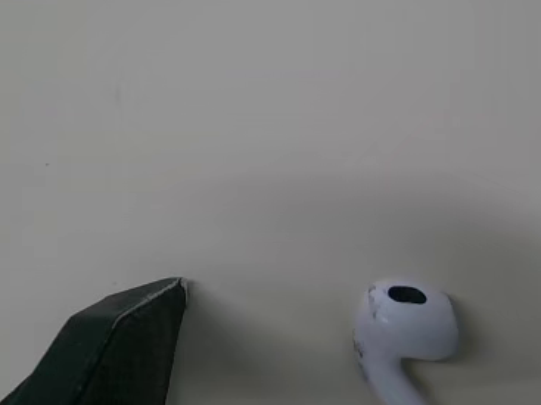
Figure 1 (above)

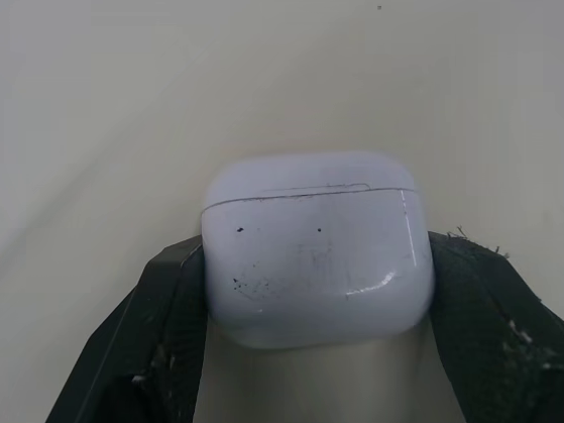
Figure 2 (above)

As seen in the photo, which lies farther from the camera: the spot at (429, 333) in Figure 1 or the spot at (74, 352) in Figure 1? the spot at (429, 333) in Figure 1
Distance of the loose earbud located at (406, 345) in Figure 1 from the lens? 9.7 cm
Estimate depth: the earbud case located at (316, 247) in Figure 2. 8.1 cm
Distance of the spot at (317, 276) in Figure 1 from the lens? 10.6 cm
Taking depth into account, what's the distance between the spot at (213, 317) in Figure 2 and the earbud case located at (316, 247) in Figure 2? 2.6 cm
